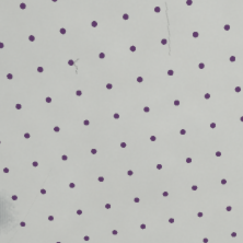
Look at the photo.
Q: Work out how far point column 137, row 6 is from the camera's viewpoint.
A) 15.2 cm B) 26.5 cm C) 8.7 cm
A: A
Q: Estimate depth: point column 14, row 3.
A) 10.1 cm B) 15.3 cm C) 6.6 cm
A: B
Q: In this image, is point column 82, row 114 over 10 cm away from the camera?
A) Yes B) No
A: A
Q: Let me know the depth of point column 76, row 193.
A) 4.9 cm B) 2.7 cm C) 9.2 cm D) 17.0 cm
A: D
